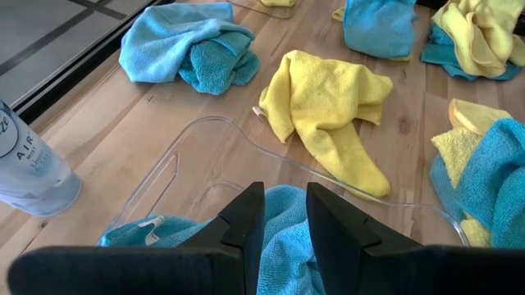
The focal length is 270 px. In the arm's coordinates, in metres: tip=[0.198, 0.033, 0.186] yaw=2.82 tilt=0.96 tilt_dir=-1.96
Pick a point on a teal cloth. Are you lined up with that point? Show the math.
Teal cloth: at (289, 270)
Spot straight below the gripper: (256, 278)
Error right in the image: about 0.027 m
Error up in the image: about -0.001 m
Image right, in the arm's axes = (cos(yaw), sin(yaw)) = (cos(2.82), sin(2.82)) = (-0.949, 0.316)
Image up, in the arm's axes = (-sin(yaw), cos(yaw)) = (-0.316, -0.949)
Move = error right * image right + error up * image up = 0.027 * (-0.949, 0.316) + (-0.001) * (-0.316, -0.949) = (-0.025, 0.009) m
Goal = tip + move = (0.198, 0.033) + (-0.025, 0.009) = (0.173, 0.042) m
Distance to move = sqrt((-0.025)^2 + 0.009^2) = 0.027 m
Lined up (within 0.02 m)? 0.027 >= 0.02, so no
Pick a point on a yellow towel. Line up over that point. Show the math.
Yellow towel: at (321, 93)
Spot straight below the gripper: (256, 278)
Error right in the image: about 0.088 m
Error up in the image: about 0.239 m
Image right, in the arm's axes = (cos(yaw), sin(yaw)) = (cos(2.82), sin(2.82)) = (-0.949, 0.316)
Image up, in the arm's axes = (-sin(yaw), cos(yaw)) = (-0.316, -0.949)
Move = error right * image right + error up * image up = 0.088 * (-0.949, 0.316) + 0.239 * (-0.316, -0.949) = (-0.159, -0.199) m
Goal = tip + move = (0.198, 0.033) + (-0.159, -0.199) = (0.039, -0.166) m
Distance to move = sqrt((-0.159)^2 + (-0.199)^2) = 0.255 m
Lined up already (within 0.02 m)? 0.255 >= 0.02, so no
